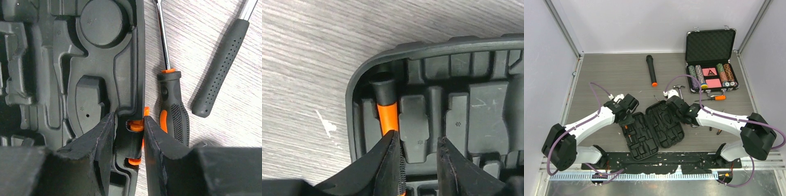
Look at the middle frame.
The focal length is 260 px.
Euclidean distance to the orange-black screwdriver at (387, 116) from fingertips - 2.5 centimeters.
